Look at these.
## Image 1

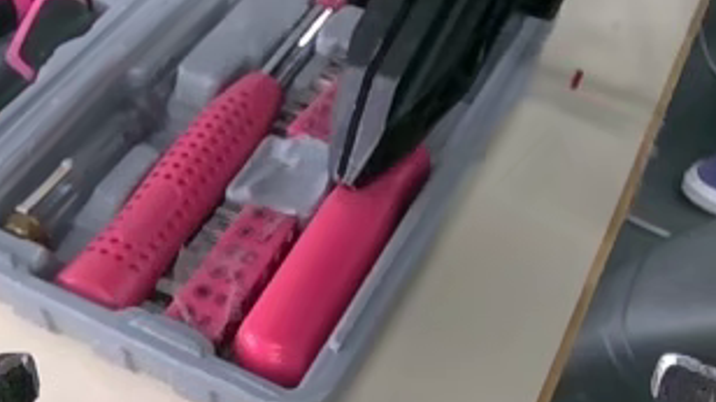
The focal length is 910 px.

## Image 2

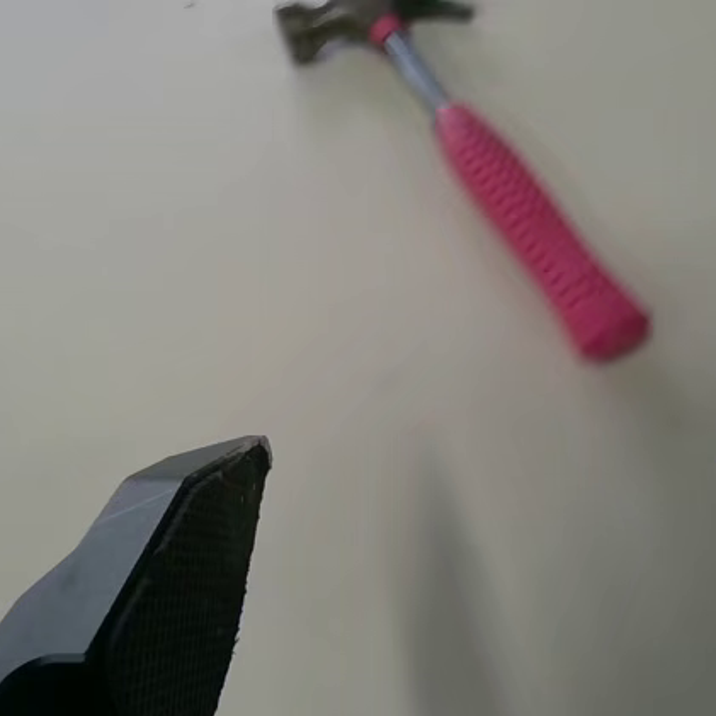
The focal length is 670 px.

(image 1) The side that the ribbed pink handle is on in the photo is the left.
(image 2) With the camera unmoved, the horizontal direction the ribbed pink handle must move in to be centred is left.
